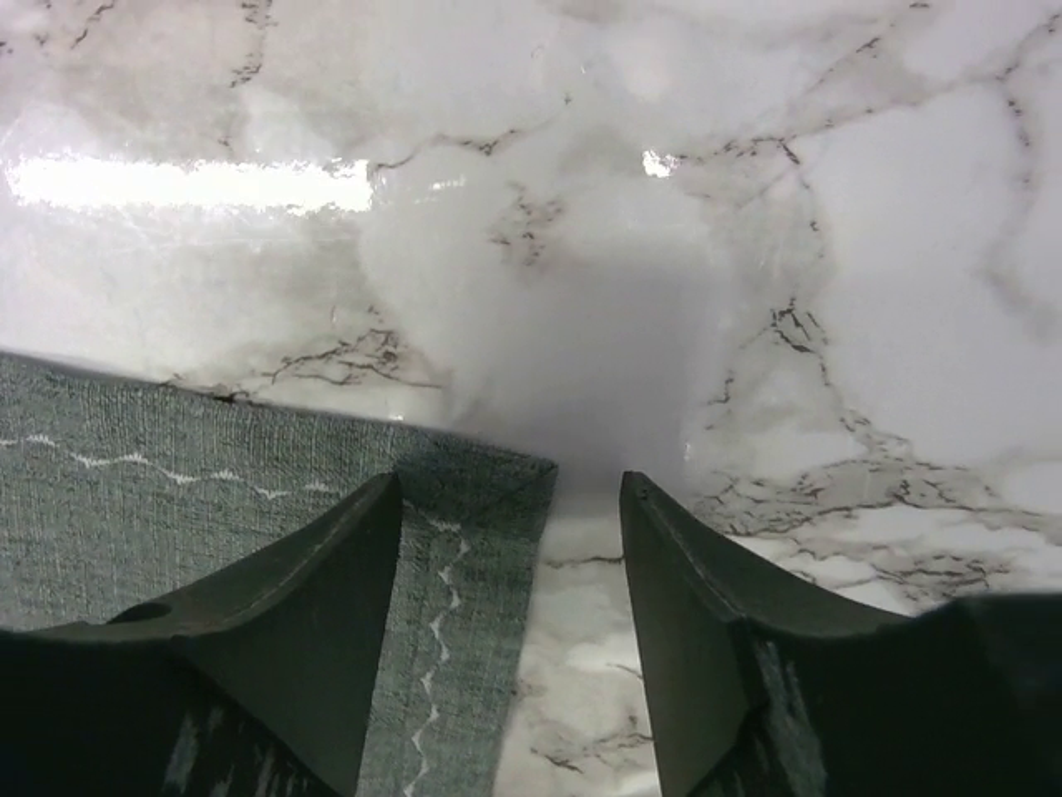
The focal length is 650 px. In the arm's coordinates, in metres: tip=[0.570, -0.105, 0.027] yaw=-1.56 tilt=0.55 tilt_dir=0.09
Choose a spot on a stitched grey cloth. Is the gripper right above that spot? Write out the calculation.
Stitched grey cloth: pixel (138, 485)
Going straight down, the gripper lands at: (511, 476)
Offset right in the picture ~ -0.093 m
Offset up in the picture ~ -0.003 m
Picture right, in the arm's axes = (cos(yaw), sin(yaw)) = (cos(-1.56), sin(-1.56)) = (0.011, -1.000)
Picture up, in the arm's axes = (-sin(yaw), cos(yaw)) = (1.000, 0.011)
Move = offset right * picture right + offset up * picture up = -0.093 * (0.011, -1.000) + (-0.003) * (1.000, 0.011) = (-0.004, 0.093) m
Target = tip + move = (0.570, -0.105) + (-0.004, 0.093) = (0.566, -0.012) m
Distance to move = sqrt((-0.004)**2 + 0.093**2) = 0.093 m
Lined up (within 0.02 m)? 0.093 >= 0.02, so no
